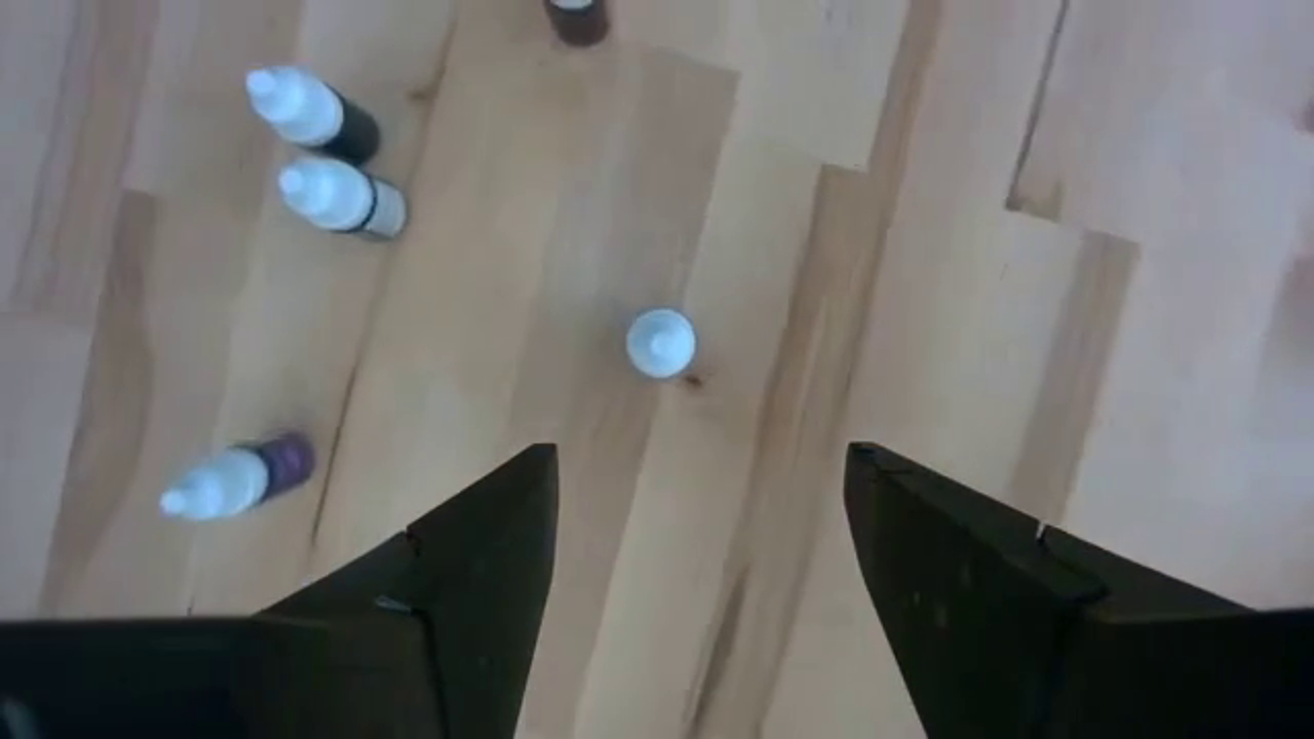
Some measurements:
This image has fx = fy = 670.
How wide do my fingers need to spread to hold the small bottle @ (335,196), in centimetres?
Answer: 1.8 centimetres
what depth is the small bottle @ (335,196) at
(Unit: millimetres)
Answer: 165 millimetres
